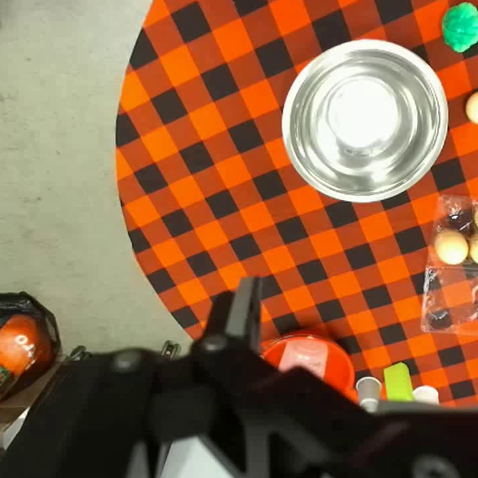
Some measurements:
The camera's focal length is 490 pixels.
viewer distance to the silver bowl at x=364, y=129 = 25.6 inches.
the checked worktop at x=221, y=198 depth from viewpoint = 29.2 inches.
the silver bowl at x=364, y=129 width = 8.0 inches.
